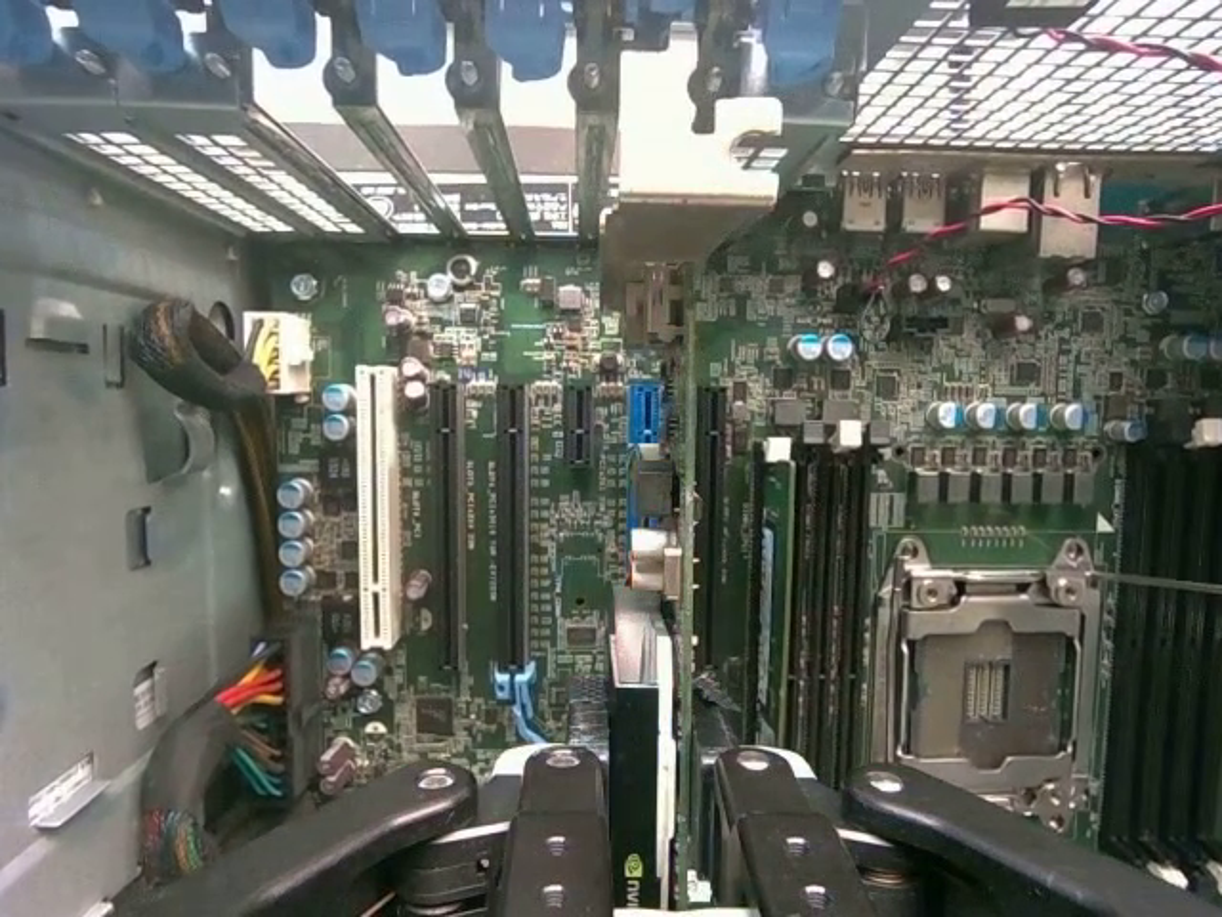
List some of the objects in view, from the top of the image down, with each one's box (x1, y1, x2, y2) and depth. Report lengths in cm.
- blue plastic latch: [764, 0, 842, 90], 11.4 cm
- green computer motherboard: [263, 210, 1222, 839], 24.2 cm
- black cable bundle: [128, 298, 281, 619], 17.1 cm
- white PCI slot: [355, 367, 403, 650], 22.5 cm
- black PCIe slot: [430, 382, 466, 671], 23.6 cm
- black PCIe slot: [496, 384, 529, 669], 23.5 cm
- black RAM slot: [561, 384, 594, 466], 22.8 cm
- black PCIe slot: [693, 386, 727, 667], 22.9 cm
- black PCIe slot: [743, 443, 766, 737], 24.5 cm
- black RAM slot: [794, 447, 871, 787], 24.3 cm
- black RAM slot: [1163, 453, 1216, 862], 25.3 cm

